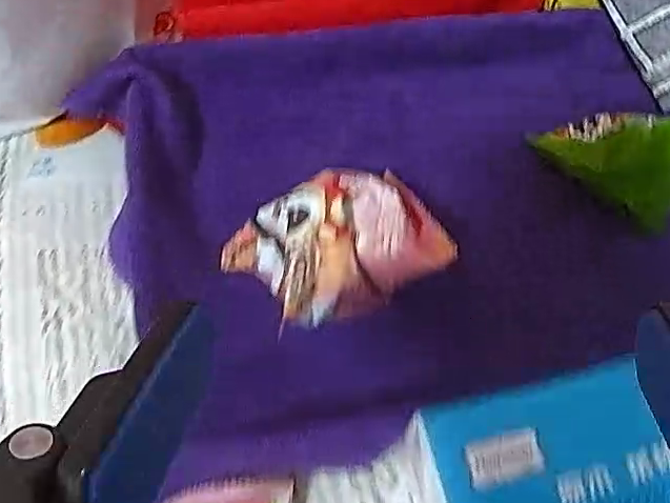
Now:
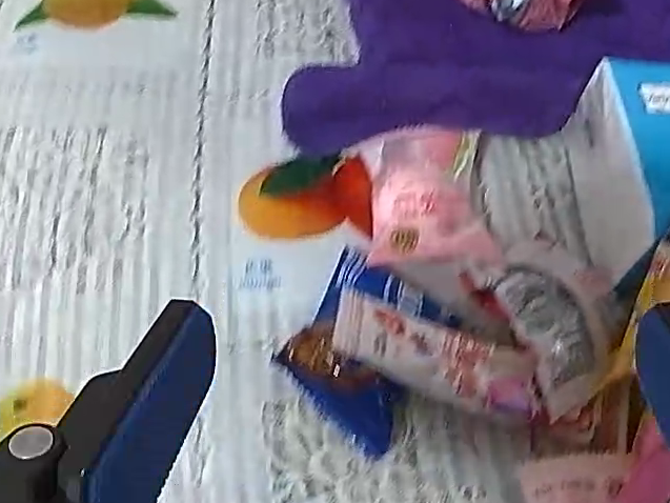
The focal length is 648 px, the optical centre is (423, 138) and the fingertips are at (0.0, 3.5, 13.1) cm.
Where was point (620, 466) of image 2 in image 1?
out of view
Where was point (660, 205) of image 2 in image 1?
out of view
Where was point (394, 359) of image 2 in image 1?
out of view
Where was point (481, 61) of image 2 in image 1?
[290, 383]
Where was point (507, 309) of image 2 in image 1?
out of view
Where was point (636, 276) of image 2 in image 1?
out of view
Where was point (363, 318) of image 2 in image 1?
out of view
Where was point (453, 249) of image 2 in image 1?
out of view
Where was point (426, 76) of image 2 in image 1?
[222, 447]
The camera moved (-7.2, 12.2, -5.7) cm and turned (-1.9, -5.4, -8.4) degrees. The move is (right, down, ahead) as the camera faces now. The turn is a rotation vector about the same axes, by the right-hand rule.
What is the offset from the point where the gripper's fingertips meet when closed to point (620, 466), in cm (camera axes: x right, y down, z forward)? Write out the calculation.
In image 1: out of view, so can't triangulate
Estimated depth ≈ 20.9 cm
Right of the camera ≈ 7.2 cm
Down from the camera ≈ 12.1 cm
From the fingertips = (right, down, depth) - fingertips = (7.2, 12.1, 20.9) - (0.0, 3.5, 13.1) = (7.2, 8.6, 7.8) cm
If I closed now, would that point be between the fingertips? no
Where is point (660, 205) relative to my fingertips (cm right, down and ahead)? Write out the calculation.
In image 1: out of view, so can't triangulate
Estimated depth ≈ 22.8 cm
Right of the camera ≈ 8.8 cm
Down from the camera ≈ 2.5 cm
From the fingertips = (right, down, depth) - fingertips = (8.8, 2.5, 22.8) - (0.0, 3.5, 13.1) = (8.8, -1.0, 9.7) cm
If I closed now, would that point be between the fingertips? no
